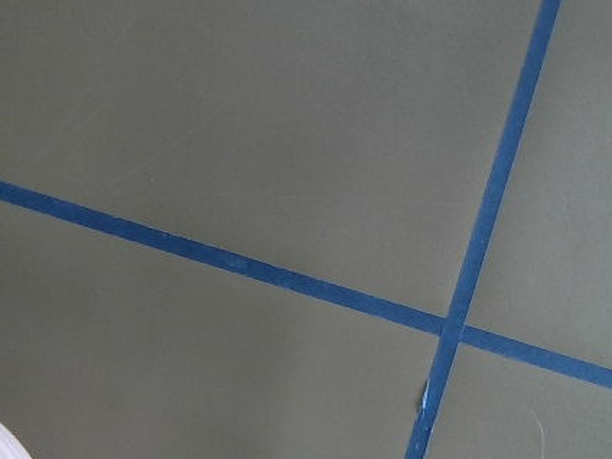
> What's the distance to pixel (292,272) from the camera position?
355 millimetres
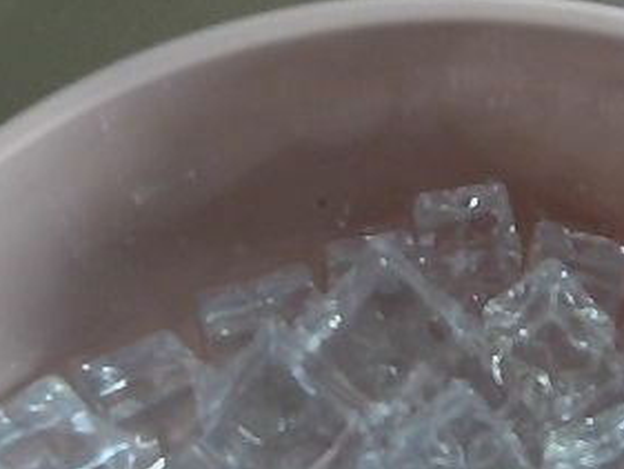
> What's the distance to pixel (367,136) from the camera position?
168 millimetres
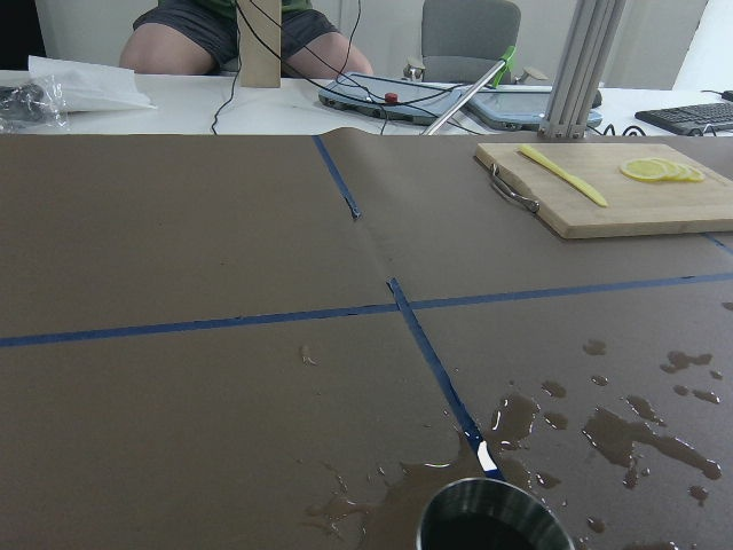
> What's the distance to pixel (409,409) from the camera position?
351 millimetres
